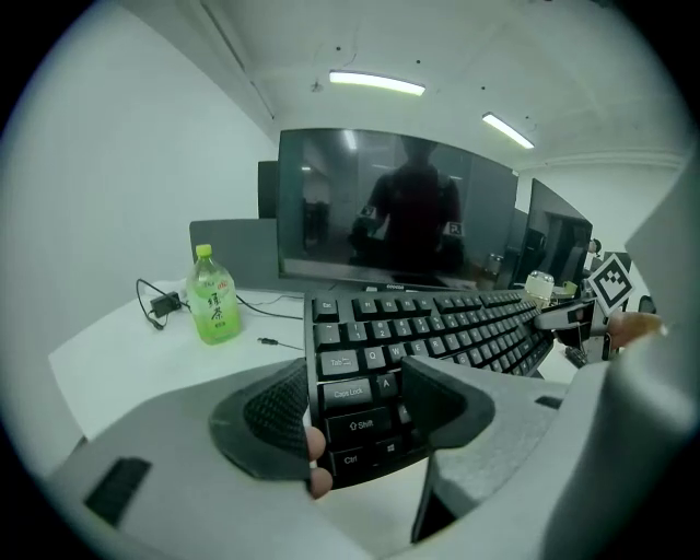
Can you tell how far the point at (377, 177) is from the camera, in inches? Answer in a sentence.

Along the camera's viewing axis, the point at (377, 177) is 12.9 in out.

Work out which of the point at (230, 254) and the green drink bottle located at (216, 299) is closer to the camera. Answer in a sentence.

Measured from the camera, the closer of the point at (230, 254) and the green drink bottle located at (216, 299) is the green drink bottle located at (216, 299).

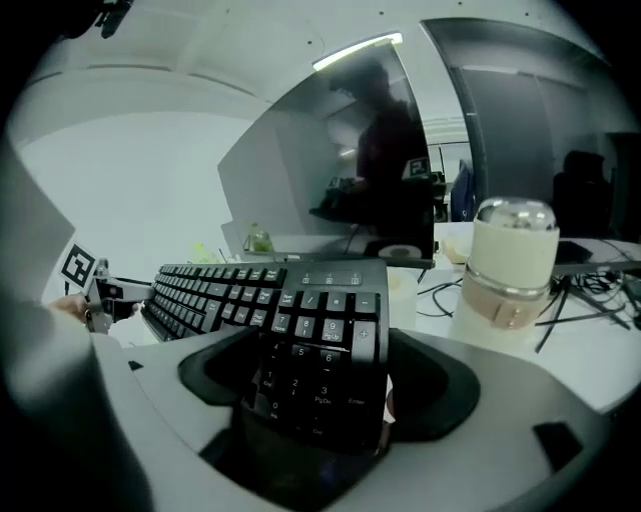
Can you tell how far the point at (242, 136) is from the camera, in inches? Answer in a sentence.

Along the camera's viewing axis, the point at (242, 136) is 12.4 in out.

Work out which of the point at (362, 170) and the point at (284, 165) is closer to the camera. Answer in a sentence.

Measured from the camera, the closer of the point at (362, 170) and the point at (284, 165) is the point at (362, 170).

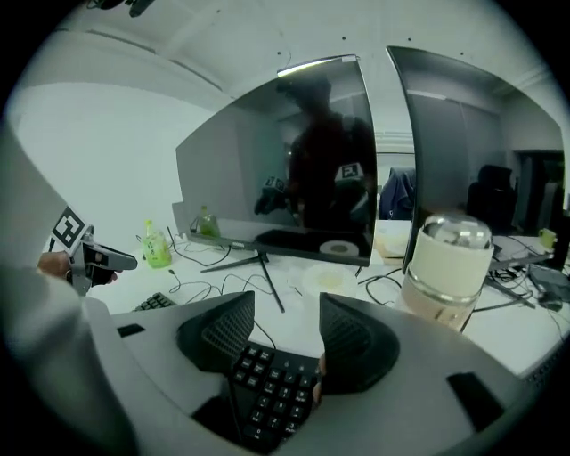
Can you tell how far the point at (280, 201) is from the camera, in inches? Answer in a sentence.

Along the camera's viewing axis, the point at (280, 201) is 9.9 in out.

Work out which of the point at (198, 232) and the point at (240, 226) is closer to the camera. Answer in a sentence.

Measured from the camera, the closer of the point at (198, 232) and the point at (240, 226) is the point at (240, 226).

